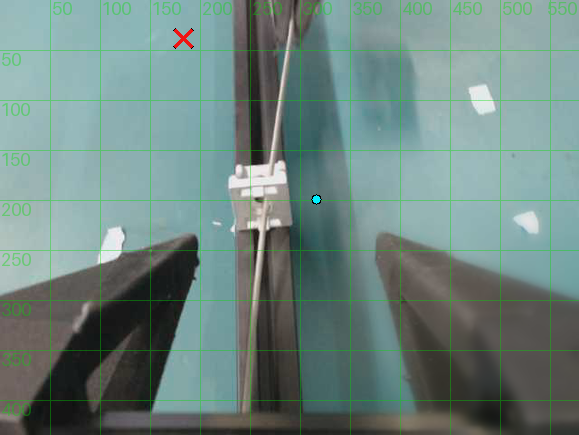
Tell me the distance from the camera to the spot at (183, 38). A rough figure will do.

From the lens, the spot at (183, 38) is about 328 millimeters away.

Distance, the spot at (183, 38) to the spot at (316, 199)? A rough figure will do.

The real-world distance between the spot at (183, 38) and the spot at (316, 199) is approximately 133 millimeters.

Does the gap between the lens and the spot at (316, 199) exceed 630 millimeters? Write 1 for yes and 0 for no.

0

